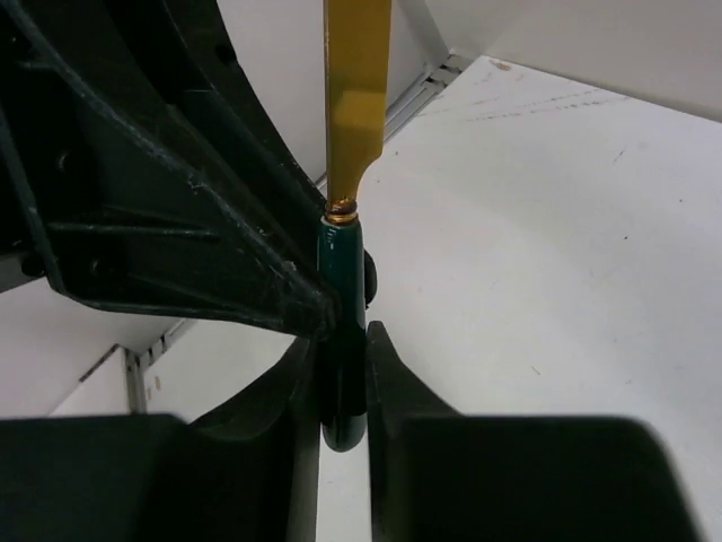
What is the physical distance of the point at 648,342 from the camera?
331 mm

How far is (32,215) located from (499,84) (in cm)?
58.3

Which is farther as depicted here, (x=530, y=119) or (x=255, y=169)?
(x=530, y=119)

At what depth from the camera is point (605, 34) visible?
42.6 cm

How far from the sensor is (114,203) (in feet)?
0.40

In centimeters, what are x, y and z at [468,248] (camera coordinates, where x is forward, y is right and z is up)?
(46.8, 11.1, 2.6)

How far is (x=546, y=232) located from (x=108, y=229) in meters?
0.40

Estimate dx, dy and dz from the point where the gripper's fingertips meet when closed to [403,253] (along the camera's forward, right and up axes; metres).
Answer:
(0.366, 0.051, 0.043)

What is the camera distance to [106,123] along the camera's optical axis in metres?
0.11

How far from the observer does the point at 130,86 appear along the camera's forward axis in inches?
4.04

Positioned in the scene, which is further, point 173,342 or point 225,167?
point 173,342

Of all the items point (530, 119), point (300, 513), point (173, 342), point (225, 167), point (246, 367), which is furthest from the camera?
point (173, 342)

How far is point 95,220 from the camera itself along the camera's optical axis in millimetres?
119

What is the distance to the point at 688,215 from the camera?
36.3cm

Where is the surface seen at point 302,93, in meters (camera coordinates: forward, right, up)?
(0.690, -0.094, 0.281)

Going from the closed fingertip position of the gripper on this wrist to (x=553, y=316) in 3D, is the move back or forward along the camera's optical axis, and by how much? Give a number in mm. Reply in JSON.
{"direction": "forward", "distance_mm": 232}

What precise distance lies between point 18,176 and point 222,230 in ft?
0.18

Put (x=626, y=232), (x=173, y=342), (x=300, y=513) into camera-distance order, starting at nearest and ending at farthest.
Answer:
1. (x=300, y=513)
2. (x=626, y=232)
3. (x=173, y=342)

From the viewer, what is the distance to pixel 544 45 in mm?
511

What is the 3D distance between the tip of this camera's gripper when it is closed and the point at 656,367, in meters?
0.28

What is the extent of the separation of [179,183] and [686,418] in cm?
34.3

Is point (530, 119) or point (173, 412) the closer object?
point (530, 119)

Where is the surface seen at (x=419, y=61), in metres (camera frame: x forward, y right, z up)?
(0.735, 0.093, 0.352)

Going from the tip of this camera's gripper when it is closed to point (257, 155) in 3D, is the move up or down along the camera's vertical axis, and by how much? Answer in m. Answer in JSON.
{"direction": "up", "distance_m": 0.051}

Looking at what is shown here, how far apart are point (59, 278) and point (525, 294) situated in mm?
367

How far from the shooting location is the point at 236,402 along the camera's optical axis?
83 mm

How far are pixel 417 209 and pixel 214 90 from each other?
43.6 cm
